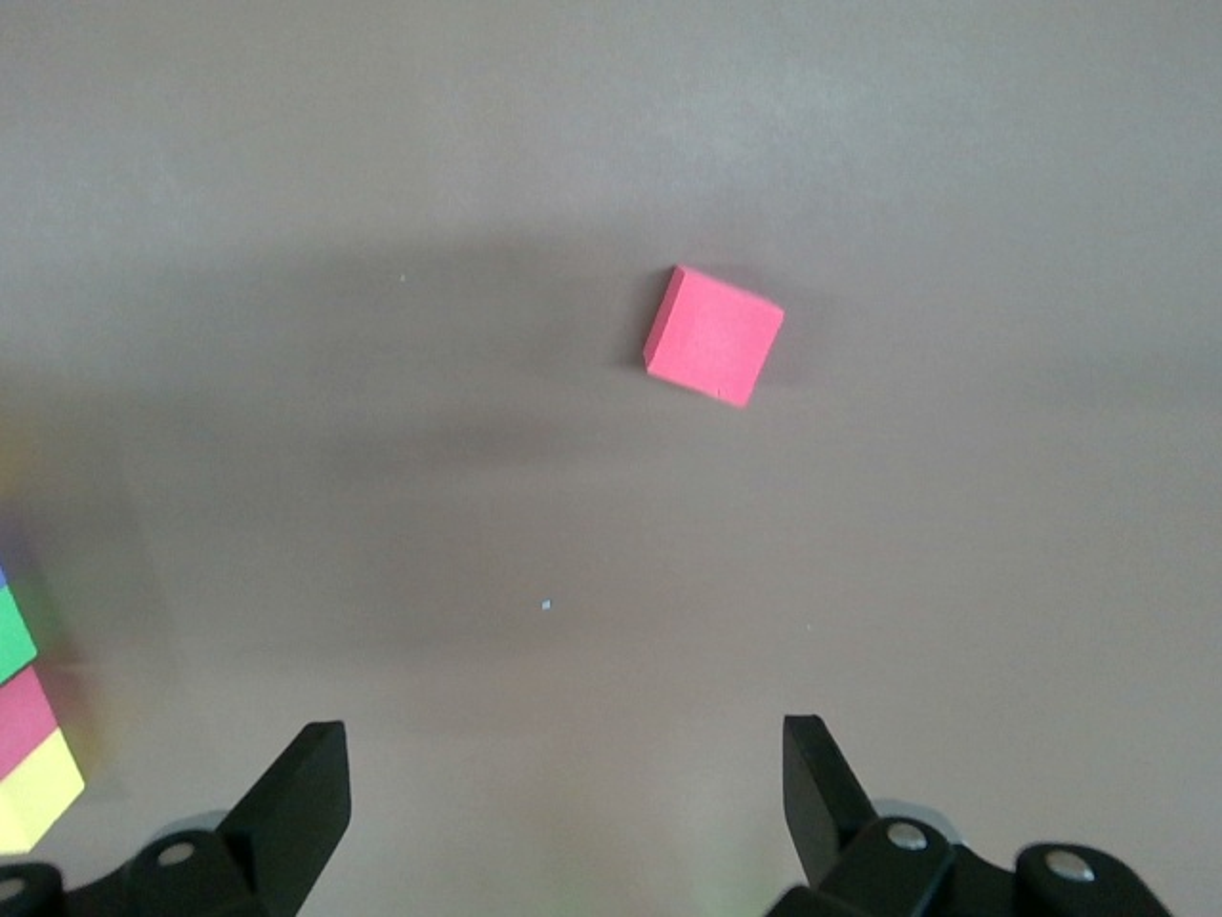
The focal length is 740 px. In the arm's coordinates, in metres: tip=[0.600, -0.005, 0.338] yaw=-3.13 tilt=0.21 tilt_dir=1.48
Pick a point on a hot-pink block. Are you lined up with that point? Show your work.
Hot-pink block: at (715, 329)
Spot straight below the gripper: (604, 385)
Gap right in the image ≈ 0.065 m
Gap up in the image ≈ 0.044 m
Image right, in the arm's axes = (cos(yaw), sin(yaw)) = (cos(-3.13), sin(-3.13)) = (-1.000, -0.012)
Image up, in the arm's axes = (-sin(yaw), cos(yaw)) = (0.012, -1.000)
Move = gap right × image right + gap up × image up = 0.065 × (-1.000, -0.012) + 0.044 × (0.012, -1.000) = (-0.064, -0.045) m
Target = tip + move = (0.600, -0.005) + (-0.064, -0.045) = (0.536, -0.050) m
Distance to move = √((-0.064)² + (-0.045)²) = 0.078 m
Lined up (within 0.02 m)? 0.078 ≥ 0.02, so no
